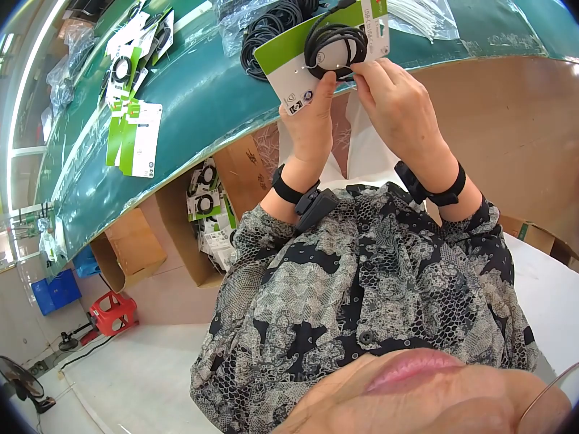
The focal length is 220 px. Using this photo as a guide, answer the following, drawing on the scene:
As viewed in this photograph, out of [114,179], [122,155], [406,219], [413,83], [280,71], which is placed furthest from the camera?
[114,179]

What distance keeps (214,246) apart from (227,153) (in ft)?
1.223

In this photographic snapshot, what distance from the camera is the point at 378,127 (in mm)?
203

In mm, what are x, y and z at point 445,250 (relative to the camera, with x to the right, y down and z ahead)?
(190, 42, 221)

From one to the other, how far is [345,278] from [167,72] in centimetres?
60.5

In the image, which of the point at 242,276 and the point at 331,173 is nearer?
the point at 242,276

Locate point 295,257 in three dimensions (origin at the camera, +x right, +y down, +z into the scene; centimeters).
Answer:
(0.7, 5.0, 27.4)

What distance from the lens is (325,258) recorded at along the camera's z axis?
260 millimetres

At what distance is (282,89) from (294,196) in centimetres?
14.9

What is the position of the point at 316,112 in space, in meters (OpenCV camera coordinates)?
(0.031, -0.121, 0.236)

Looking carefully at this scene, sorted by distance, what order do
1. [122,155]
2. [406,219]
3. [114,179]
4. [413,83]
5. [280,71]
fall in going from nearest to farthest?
[413,83], [280,71], [406,219], [122,155], [114,179]

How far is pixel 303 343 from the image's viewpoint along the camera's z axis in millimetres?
179

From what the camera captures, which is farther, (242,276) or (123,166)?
(123,166)

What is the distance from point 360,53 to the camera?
0.640 ft

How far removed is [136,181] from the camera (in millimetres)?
496

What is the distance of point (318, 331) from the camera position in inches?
7.24

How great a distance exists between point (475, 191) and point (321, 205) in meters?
0.225

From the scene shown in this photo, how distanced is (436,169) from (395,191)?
21.3 cm

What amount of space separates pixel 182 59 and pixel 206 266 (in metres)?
0.791

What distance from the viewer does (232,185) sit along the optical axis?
2.484ft

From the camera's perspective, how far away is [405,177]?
26.9 cm

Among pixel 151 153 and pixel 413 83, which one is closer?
pixel 413 83

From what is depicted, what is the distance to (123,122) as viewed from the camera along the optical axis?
1.397 ft
